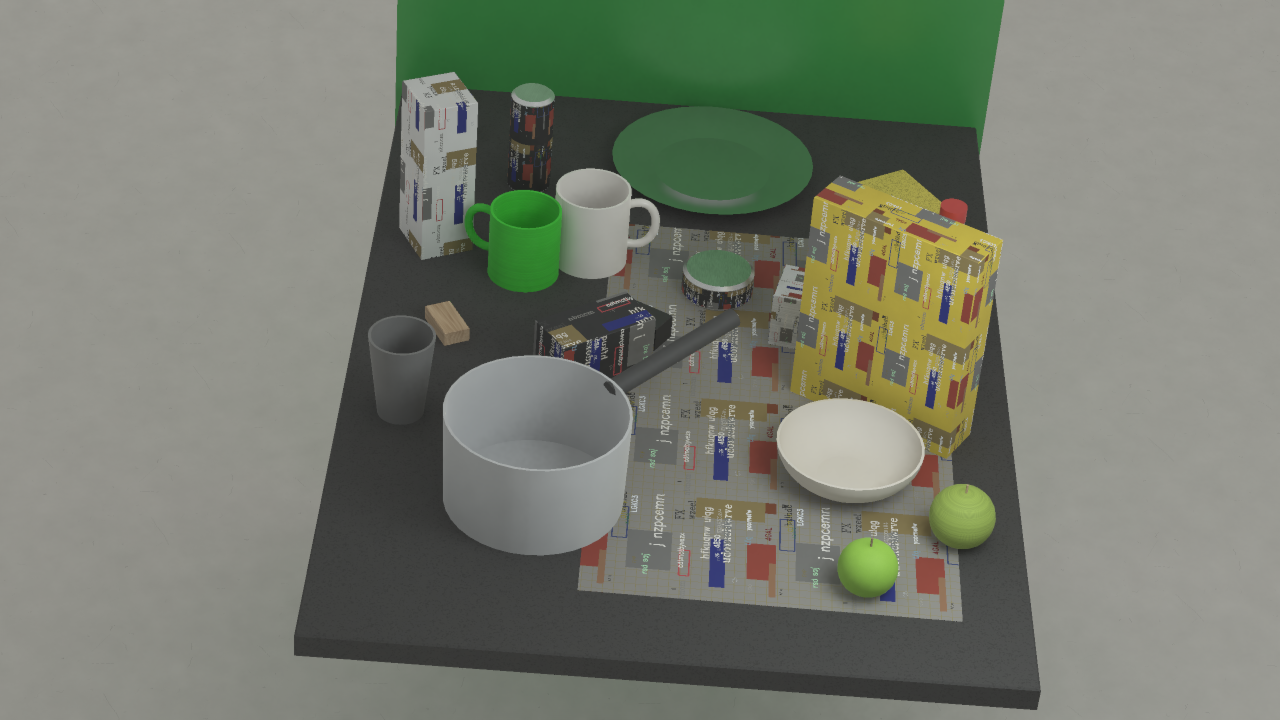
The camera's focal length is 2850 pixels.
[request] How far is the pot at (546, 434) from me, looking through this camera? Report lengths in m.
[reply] The pot at (546, 434) sits about 3.13 metres away.
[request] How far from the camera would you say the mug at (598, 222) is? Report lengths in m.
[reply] Around 3.35 metres.
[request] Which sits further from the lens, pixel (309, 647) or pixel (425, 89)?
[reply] That would be pixel (425, 89).
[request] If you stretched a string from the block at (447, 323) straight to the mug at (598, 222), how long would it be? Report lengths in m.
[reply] They're about 0.22 metres apart.
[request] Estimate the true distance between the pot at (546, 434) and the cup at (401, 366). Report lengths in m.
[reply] Around 0.18 metres.
